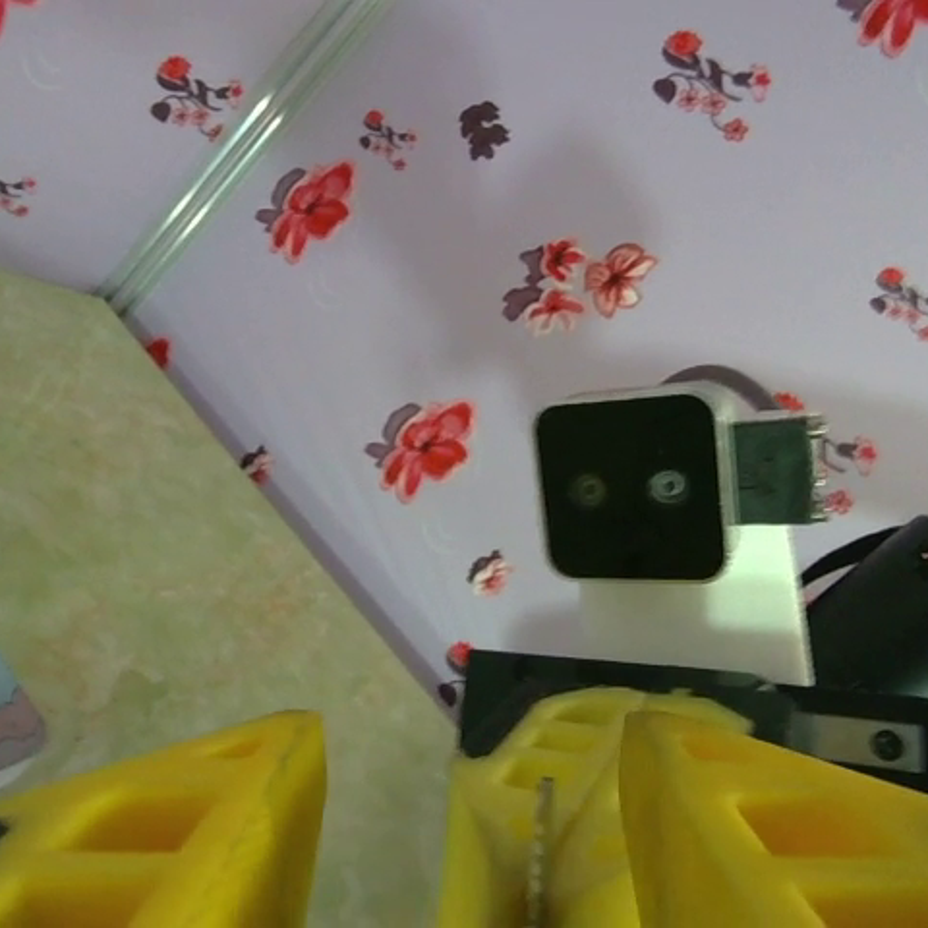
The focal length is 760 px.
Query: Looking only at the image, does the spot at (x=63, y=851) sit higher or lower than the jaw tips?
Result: Lower
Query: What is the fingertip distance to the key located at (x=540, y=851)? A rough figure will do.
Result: Roughly 2 cm
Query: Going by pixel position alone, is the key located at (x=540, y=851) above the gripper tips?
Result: No
